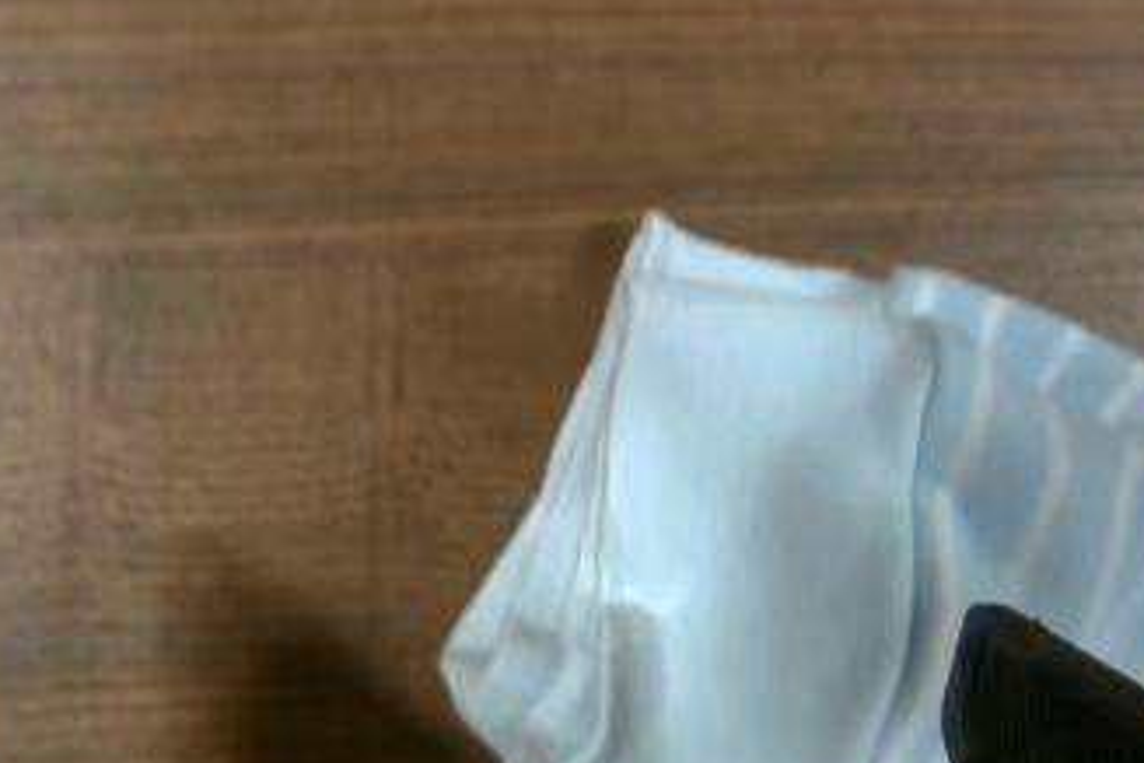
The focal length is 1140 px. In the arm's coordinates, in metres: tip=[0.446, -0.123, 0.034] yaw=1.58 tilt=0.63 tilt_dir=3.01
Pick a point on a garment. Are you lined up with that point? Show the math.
Garment: at (865, 453)
Going straight down, the gripper lands at: (422, 599)
Error right in the picture ≈ 0.053 m
Error up in the picture ≈ 0.019 m
Picture right, in the arm's axes = (cos(yaw), sin(yaw)) = (cos(1.58), sin(1.58)) = (-0.009, 1.000)
Picture up, in the arm's axes = (-sin(yaw), cos(yaw)) = (-1.000, -0.009)
Move = error right × picture right + error up × picture up = 0.053 × (-0.009, 1.000) + 0.019 × (-1.000, -0.009) = (-0.019, 0.053) m
Target = tip + move = (0.446, -0.123) + (-0.019, 0.053) = (0.427, -0.070) m
Distance to move = √((-0.019)² + 0.053²) = 0.056 m
Lined up (within 0.02 m)? 0.056 ≥ 0.02, so no
